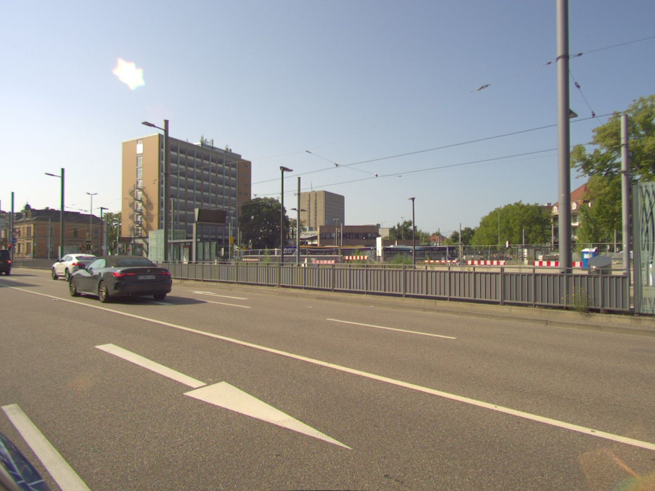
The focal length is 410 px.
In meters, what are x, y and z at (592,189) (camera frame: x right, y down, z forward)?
(32.81, -6.72, 50.66)

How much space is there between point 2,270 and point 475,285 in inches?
1349

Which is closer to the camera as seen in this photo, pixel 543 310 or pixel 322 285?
pixel 543 310

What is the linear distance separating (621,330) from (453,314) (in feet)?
11.4

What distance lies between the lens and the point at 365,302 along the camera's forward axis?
12.3m

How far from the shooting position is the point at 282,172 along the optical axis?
1615 centimetres

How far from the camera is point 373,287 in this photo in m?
12.8

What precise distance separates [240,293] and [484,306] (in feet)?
31.9

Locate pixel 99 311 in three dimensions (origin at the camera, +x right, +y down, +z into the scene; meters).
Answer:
(-5.82, 1.63, 10.40)

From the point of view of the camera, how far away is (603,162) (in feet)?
175

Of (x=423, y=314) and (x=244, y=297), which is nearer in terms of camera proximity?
(x=423, y=314)

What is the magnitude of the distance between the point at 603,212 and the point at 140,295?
56.9 m

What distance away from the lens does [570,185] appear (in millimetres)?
9264

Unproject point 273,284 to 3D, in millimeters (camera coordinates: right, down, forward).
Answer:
(-2119, 1503, 16087)

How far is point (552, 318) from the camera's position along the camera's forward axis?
9012 mm

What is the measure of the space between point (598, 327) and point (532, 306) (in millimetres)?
1570

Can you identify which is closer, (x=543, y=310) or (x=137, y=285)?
(x=543, y=310)

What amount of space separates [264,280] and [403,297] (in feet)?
20.7

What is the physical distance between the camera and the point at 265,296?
608 inches

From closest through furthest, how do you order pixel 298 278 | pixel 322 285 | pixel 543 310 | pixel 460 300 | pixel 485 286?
1. pixel 543 310
2. pixel 485 286
3. pixel 460 300
4. pixel 322 285
5. pixel 298 278

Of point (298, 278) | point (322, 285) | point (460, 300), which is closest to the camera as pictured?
point (460, 300)

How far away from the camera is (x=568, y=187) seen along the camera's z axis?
9367mm

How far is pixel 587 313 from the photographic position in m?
8.83
